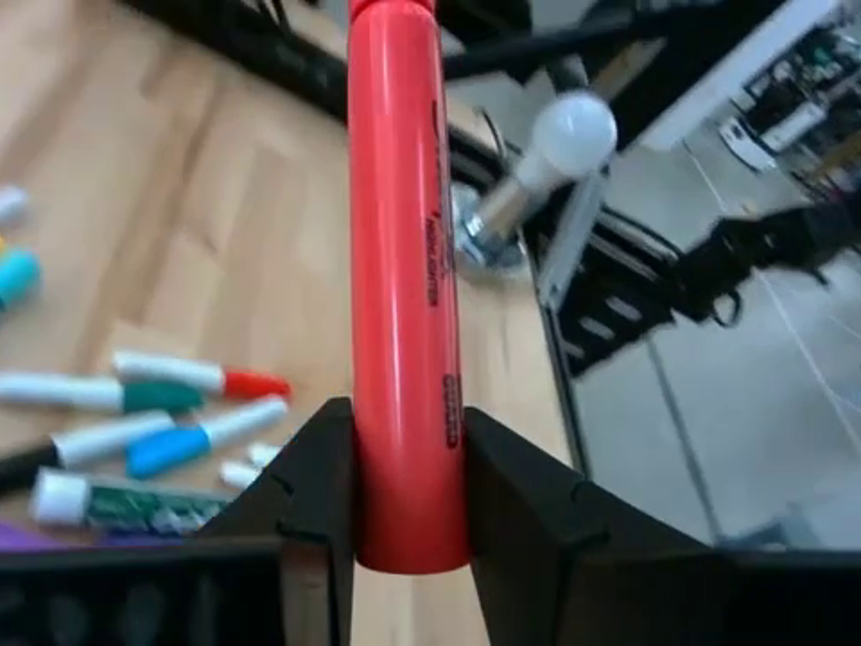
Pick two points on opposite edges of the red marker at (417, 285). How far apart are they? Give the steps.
Real span ≈ 1.7 cm
Endpoints: (351, 289), (454, 284)
Apparent span = √((454 − 351)² + (289 − 284)²) = 103 px
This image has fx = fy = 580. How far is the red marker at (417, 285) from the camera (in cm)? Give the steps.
Distance from the camera = focal length × real span ÷ apparent span = 580 × 1.7 ÷ 103 = 9.6 cm
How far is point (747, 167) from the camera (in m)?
4.920
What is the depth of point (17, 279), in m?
0.256
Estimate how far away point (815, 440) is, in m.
2.829
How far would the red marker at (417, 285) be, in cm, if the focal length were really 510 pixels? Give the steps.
Distance from the camera = focal length × real span ÷ apparent span = 510 × 1.7 ÷ 103 = 8.4 cm
